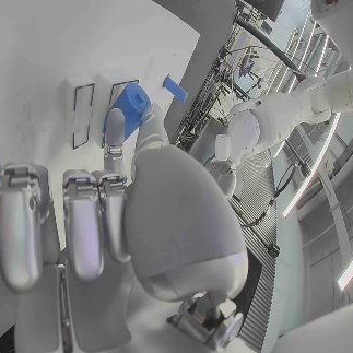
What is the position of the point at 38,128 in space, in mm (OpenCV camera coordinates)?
(-104, -27, 76)

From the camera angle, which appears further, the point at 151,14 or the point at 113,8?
the point at 151,14

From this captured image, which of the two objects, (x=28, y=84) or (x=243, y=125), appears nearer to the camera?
(x=28, y=84)

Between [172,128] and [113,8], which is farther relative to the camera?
[172,128]

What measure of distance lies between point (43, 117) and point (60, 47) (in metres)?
0.045

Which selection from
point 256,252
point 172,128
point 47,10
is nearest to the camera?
point 47,10

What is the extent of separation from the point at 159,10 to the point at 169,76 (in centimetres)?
9.9

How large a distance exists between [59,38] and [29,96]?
0.123ft

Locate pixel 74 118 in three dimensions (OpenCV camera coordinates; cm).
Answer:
(-8.2, -3.7, 9.6)

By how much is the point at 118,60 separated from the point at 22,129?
9.9 centimetres

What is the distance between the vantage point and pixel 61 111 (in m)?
0.090

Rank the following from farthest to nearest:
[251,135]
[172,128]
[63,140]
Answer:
[172,128] → [251,135] → [63,140]

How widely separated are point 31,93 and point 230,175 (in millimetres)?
373

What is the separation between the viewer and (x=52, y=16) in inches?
1.64

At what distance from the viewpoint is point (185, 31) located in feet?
0.618

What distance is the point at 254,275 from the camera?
135.4 cm

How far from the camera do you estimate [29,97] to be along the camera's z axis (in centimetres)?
5.7

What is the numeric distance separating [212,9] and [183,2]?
146 mm

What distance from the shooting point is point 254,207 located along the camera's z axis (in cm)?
203.9

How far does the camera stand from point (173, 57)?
0.672 feet

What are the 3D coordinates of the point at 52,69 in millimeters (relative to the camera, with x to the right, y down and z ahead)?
(-79, -56, 62)

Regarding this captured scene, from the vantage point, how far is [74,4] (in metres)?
0.049

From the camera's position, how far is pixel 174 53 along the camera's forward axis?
0.202 metres
